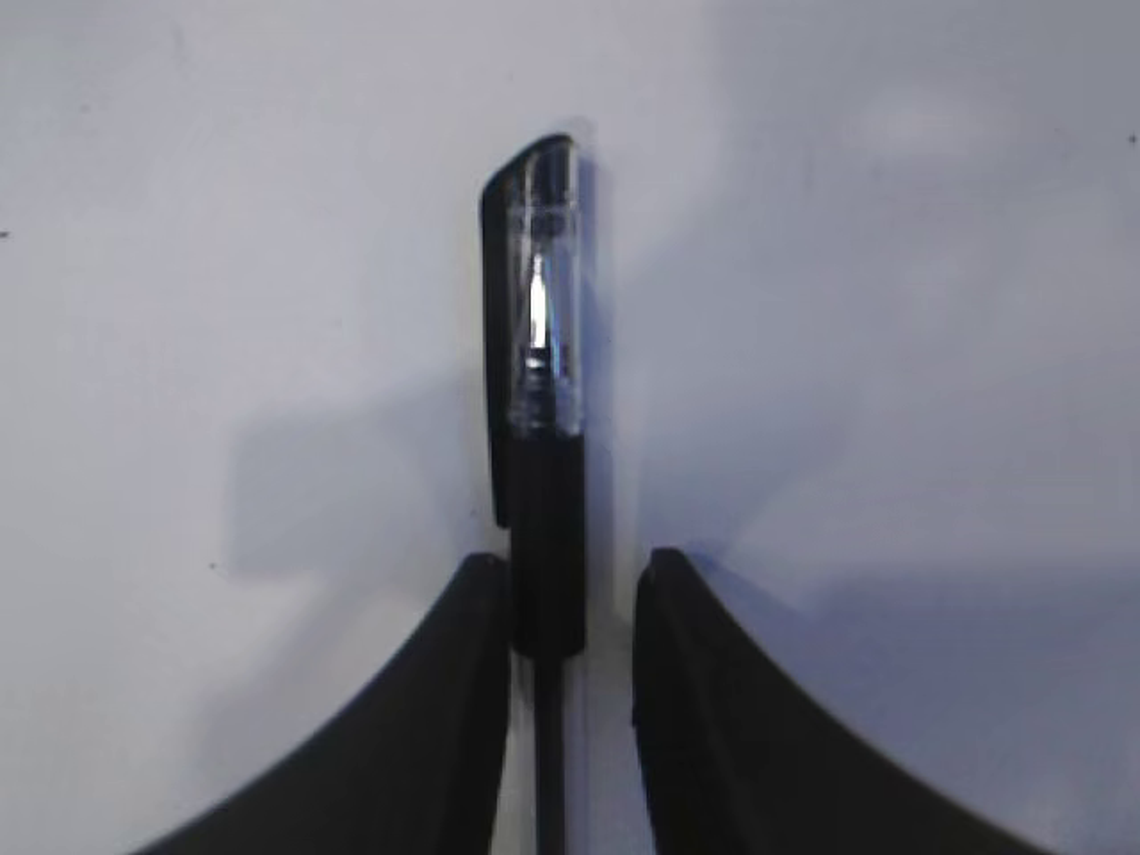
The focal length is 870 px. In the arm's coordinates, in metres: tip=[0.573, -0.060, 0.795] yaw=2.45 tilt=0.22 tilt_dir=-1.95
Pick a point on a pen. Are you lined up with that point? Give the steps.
Pen: pixel (542, 410)
Where the gripper would land: (564, 576)
Gap right in the picture ≈ -0.003 m
Gap up in the picture ≈ 0.024 m
Picture right, in the arm's axes = (cos(yaw), sin(yaw)) = (cos(2.45), sin(2.45)) = (-0.770, 0.638)
Picture up, in the arm's axes = (-sin(yaw), cos(yaw)) = (-0.638, -0.770)
Move = gap right * picture right + gap up * picture up = -0.003 * (-0.770, 0.638) + 0.024 * (-0.638, -0.770) = (-0.013, -0.020) m
Goal = tip + move = (0.573, -0.060) + (-0.013, -0.020) = (0.560, -0.080) m
Length of the move = sqrt((-0.013)^2 + (-0.020)^2) = 0.024 m
Lined up (within 0.02 m)? 0.024 >= 0.02, so no
